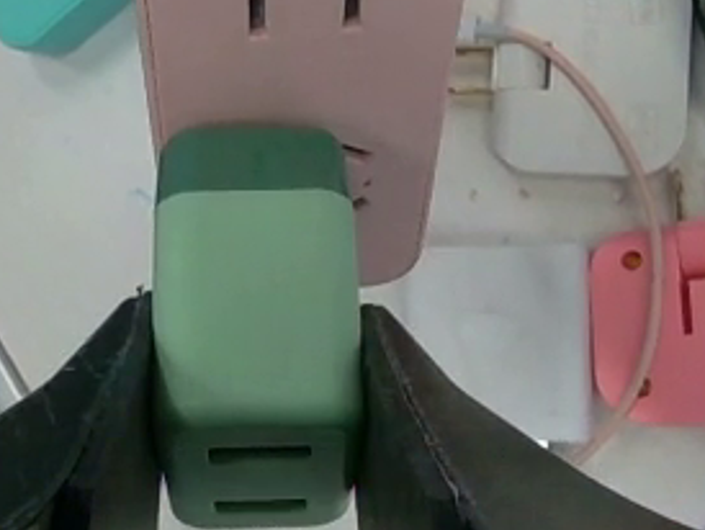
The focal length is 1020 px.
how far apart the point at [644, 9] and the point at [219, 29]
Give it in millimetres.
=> The distance is about 202 mm.
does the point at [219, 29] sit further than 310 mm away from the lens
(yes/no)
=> No.
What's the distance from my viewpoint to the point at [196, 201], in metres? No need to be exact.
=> About 0.13 m.
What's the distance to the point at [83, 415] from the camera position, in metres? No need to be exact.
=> Looks like 0.10 m.
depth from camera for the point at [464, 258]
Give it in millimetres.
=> The point at [464, 258] sits about 296 mm away.
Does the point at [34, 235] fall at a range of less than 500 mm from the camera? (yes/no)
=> Yes.
